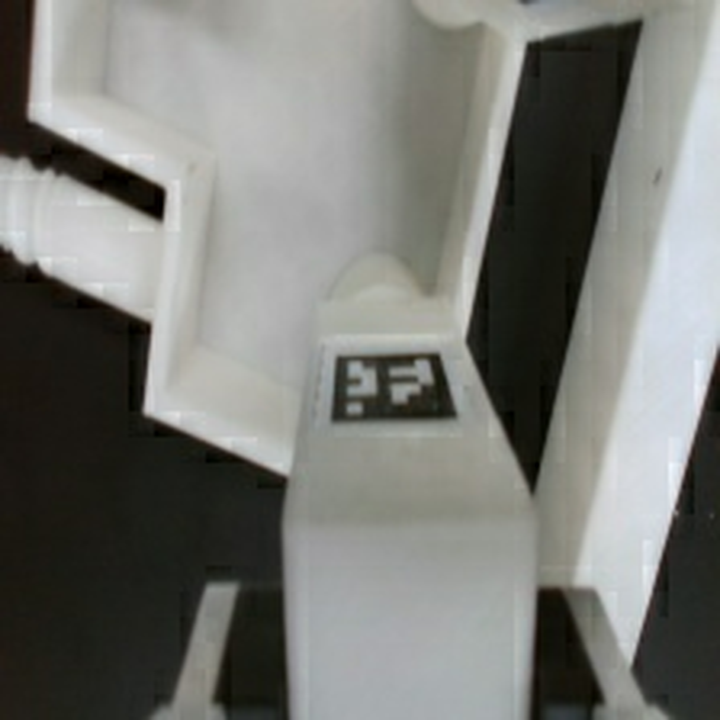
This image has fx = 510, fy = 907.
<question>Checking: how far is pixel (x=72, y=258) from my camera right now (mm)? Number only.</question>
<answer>126</answer>
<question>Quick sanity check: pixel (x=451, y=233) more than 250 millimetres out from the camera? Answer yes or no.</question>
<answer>no</answer>
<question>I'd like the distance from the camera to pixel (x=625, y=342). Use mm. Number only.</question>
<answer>124</answer>
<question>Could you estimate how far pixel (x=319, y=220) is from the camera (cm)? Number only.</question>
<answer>14.2</answer>
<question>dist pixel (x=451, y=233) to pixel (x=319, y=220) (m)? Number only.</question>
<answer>0.037</answer>
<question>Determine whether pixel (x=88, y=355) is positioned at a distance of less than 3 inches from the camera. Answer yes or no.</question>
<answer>no</answer>
